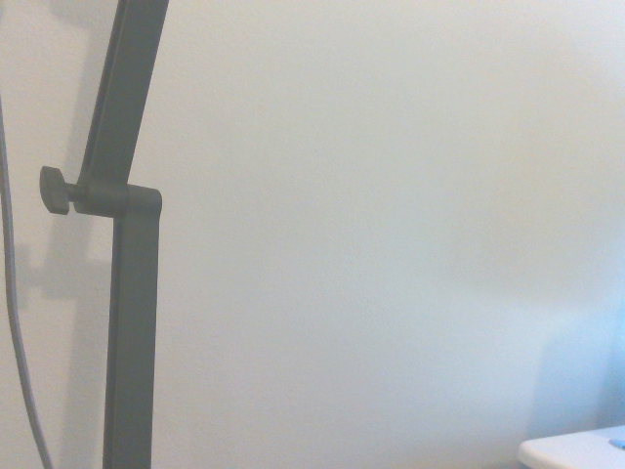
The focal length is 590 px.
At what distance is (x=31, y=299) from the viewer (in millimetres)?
480

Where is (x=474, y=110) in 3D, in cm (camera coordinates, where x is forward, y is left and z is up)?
(78.3, -21.7, 17.3)

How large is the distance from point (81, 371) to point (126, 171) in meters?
0.206

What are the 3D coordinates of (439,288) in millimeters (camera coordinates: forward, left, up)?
(790, -174, -63)

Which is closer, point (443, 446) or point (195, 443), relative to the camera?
point (195, 443)

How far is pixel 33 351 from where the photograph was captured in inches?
19.15

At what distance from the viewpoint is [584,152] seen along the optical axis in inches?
38.13

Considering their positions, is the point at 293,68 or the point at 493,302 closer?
the point at 293,68

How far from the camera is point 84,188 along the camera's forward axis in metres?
0.394

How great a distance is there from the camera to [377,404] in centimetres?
74.3

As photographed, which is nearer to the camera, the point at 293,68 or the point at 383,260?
the point at 293,68

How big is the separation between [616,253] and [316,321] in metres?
0.697

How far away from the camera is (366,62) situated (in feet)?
2.157

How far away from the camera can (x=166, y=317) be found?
550 millimetres

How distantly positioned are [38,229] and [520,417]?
0.789m

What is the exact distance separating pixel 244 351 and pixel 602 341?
77.9cm

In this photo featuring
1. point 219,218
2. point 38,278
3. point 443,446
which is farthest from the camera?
point 443,446

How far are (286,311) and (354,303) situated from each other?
9.9 cm

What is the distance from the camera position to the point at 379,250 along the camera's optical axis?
27.96 inches

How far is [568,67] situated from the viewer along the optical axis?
2.977 ft

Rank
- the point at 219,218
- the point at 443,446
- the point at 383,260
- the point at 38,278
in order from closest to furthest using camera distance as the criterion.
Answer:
1. the point at 38,278
2. the point at 219,218
3. the point at 383,260
4. the point at 443,446

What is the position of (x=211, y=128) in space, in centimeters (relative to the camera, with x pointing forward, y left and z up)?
(55.2, 9.2, 10.6)

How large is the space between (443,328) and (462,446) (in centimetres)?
19.3
